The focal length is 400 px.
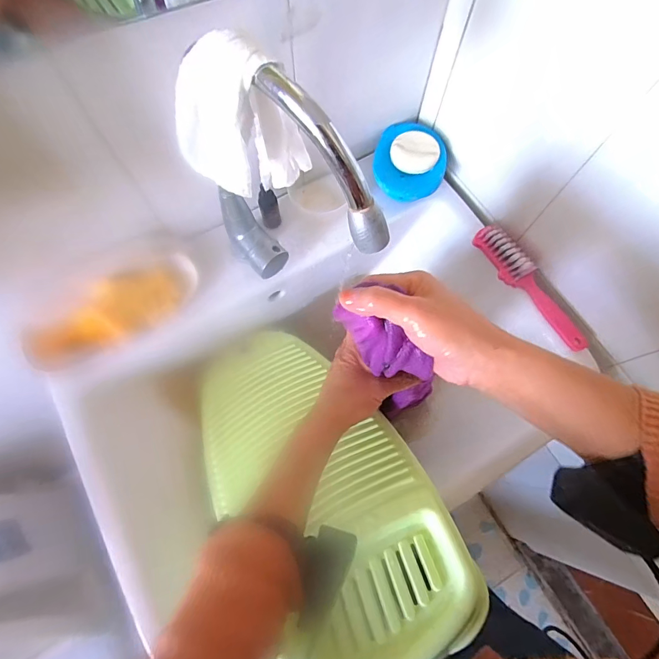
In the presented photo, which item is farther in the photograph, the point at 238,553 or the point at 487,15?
the point at 487,15

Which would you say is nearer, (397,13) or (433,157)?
(397,13)

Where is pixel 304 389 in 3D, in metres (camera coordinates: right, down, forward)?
(-0.033, 0.079, 0.529)

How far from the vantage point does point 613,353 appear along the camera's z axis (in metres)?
0.50

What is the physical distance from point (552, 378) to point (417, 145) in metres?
0.39

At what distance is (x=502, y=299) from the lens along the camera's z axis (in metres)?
0.56

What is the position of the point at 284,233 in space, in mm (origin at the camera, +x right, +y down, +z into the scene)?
(-61, -129, 547)

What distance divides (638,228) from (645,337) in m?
0.14

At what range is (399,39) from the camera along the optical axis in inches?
18.54

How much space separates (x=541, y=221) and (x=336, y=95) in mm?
290

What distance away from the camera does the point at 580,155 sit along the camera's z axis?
1.319 ft

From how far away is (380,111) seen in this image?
0.55 m

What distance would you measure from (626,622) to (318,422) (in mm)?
1238

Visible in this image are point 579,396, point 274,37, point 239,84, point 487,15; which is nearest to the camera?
point 239,84

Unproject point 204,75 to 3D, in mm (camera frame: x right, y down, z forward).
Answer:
(-71, -146, 232)

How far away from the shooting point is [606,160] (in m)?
0.38

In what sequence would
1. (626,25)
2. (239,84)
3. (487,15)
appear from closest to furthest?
(239,84), (626,25), (487,15)

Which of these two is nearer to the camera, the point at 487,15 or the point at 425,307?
the point at 425,307

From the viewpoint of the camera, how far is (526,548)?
117.2 centimetres

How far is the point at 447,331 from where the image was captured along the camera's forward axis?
0.917 feet

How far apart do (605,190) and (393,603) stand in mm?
450

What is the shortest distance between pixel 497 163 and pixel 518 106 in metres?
0.08

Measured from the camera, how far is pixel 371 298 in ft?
0.95
